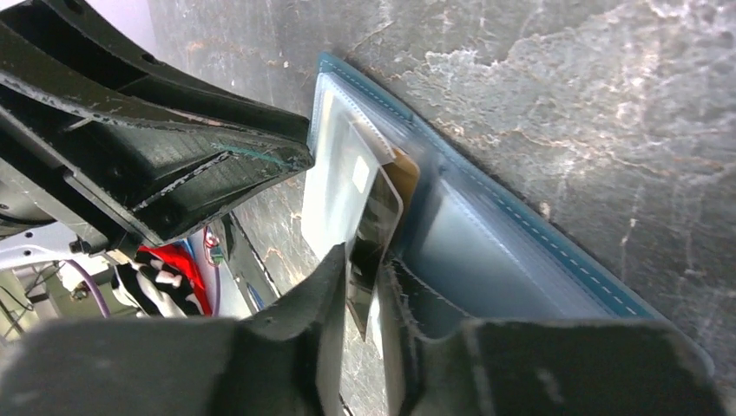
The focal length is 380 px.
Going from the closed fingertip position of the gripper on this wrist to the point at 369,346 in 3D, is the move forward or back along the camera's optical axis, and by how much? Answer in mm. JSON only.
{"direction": "forward", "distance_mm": 62}

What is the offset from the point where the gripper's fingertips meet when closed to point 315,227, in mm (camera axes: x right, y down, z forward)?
(-23, -8, 37)

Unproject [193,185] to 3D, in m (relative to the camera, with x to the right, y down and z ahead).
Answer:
(-0.078, -0.011, 0.168)

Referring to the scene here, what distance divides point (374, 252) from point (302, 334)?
0.073 metres

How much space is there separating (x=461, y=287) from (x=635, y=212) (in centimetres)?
5.1

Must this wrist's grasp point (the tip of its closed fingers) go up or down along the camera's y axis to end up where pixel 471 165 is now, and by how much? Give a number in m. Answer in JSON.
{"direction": "up", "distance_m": 0.030}

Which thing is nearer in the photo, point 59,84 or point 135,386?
point 135,386

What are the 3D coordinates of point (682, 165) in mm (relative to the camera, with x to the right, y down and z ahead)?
(61, -8, 72)

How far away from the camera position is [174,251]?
2.786 feet

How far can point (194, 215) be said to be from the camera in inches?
6.98

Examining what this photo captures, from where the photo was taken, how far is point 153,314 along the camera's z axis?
2.701 ft

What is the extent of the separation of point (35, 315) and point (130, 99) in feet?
2.875

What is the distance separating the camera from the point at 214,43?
1.009ft

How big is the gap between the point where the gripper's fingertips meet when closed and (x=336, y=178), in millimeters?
31

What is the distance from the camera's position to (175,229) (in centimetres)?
17.6

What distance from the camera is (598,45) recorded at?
0.256 feet

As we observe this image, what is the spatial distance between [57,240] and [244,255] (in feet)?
0.621

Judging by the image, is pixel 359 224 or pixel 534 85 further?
pixel 359 224

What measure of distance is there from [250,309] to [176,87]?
1.107ft

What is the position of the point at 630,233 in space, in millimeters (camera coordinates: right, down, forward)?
(59, 5, 83)

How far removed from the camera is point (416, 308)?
82mm

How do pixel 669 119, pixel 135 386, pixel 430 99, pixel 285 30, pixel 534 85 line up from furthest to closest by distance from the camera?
pixel 285 30
pixel 430 99
pixel 534 85
pixel 669 119
pixel 135 386

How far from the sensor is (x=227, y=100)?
176 millimetres

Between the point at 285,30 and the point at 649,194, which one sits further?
the point at 285,30

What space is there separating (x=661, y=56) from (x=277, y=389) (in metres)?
0.089

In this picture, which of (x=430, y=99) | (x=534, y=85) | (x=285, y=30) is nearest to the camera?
(x=534, y=85)

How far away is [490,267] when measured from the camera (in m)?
0.105
